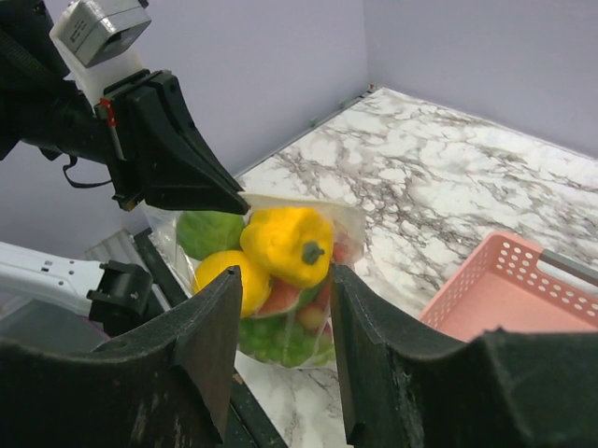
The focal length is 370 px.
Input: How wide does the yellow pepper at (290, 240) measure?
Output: That'd be about 3.1 in.
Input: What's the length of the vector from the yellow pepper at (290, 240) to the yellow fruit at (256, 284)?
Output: About 2.3 in, straight-line.
